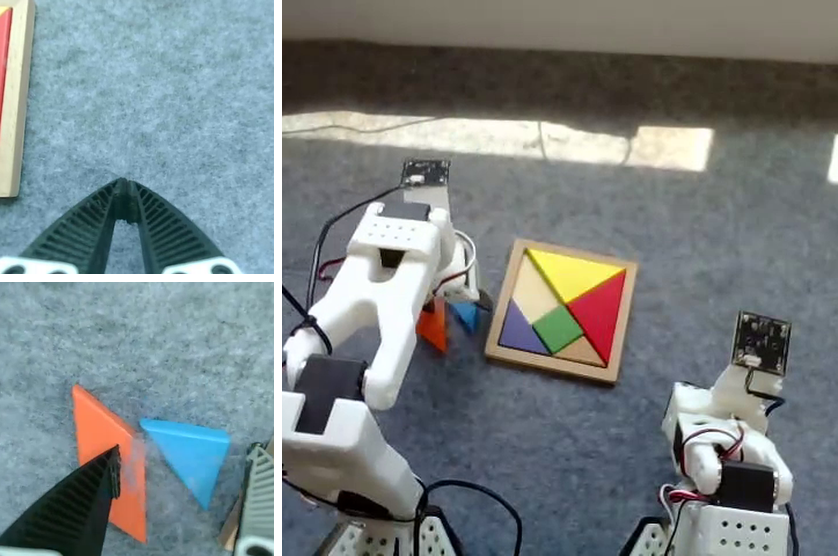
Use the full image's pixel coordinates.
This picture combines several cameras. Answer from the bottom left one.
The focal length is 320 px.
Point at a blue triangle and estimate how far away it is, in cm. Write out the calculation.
Pixel: (191, 452)
Endpoints: (171, 467), (218, 429)
Apparent size = √((218 - 171)² + (467 - 429)²) = 60 px
Actual size ≈ 2.3 cm
Depth = focal length × actual size / apparent size = 320 × 2.3 / 60 = 12.3 cm
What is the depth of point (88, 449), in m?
0.12
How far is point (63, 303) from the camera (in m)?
0.11
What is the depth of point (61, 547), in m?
0.08
